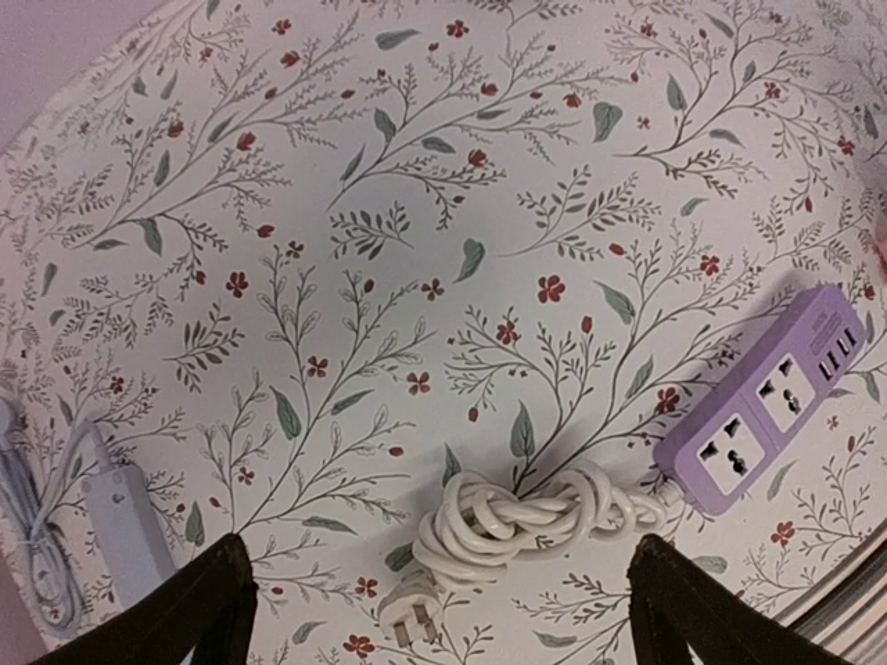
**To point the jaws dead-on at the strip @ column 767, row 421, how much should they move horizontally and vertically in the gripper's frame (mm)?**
181 mm right / 52 mm down

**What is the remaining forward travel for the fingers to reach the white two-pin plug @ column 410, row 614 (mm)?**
77 mm

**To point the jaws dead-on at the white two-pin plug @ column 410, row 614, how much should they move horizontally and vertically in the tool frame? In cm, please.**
1.6 cm left / 15.1 cm down

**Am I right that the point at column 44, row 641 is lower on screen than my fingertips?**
yes

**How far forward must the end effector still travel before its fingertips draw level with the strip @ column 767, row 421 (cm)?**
11.2 cm

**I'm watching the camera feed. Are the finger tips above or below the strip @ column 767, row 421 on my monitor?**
below

